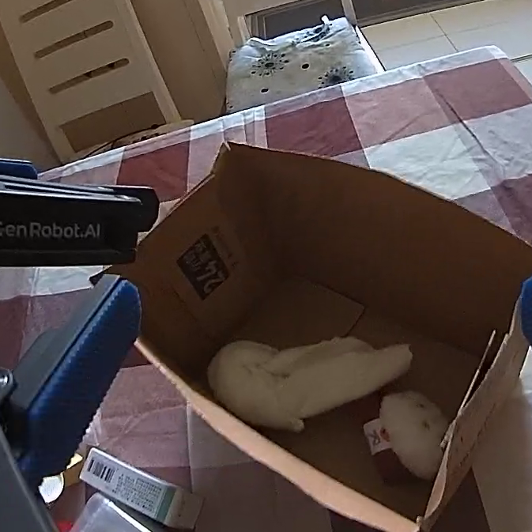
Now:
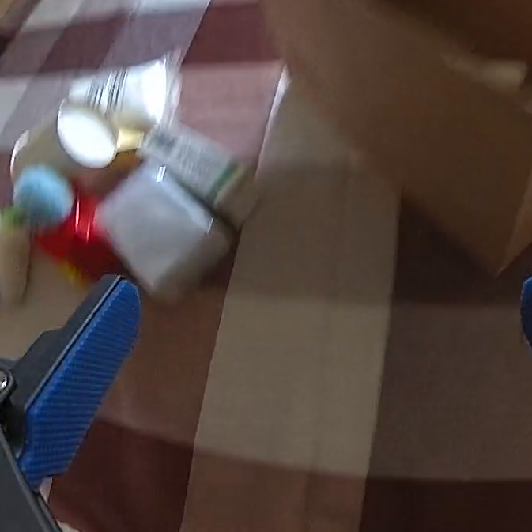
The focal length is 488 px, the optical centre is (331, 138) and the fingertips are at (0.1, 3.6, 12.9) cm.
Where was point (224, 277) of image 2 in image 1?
out of view
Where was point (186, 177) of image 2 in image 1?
[132, 504]
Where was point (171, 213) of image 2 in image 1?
out of view
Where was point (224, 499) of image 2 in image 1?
out of view
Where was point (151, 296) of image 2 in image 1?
out of view
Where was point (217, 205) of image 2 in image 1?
[169, 522]
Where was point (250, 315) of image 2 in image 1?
out of view
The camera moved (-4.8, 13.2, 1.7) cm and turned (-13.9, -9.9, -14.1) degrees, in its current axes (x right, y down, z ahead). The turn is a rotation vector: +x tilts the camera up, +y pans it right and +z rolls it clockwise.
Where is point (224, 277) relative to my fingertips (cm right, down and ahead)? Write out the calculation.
Same point in image 1: out of view, so can't triangulate
Estimated depth ≈ 30.7 cm
Right of the camera ≈ -7.1 cm
Down from the camera ≈ 9.1 cm
Offset = (right, down, depth) - fingertips = (-7.1, 9.1, 30.7) - (0.1, 3.6, 12.9) = (-7.2, 5.5, 17.8) cm
Between the fingers? no
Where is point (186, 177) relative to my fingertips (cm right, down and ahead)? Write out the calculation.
Same point in image 1: (132, 504)
Lens distortion: too large to triangulate
Estimated depth ≈ 31.7 cm
Right of the camera ≈ -9.8 cm
Down from the camera ≈ 2.6 cm
Offset = (right, down, depth) - fingertips = (-9.8, 2.6, 31.7) - (0.1, 3.6, 12.9) = (-9.9, -1.0, 18.8) cm
Between the fingers? no
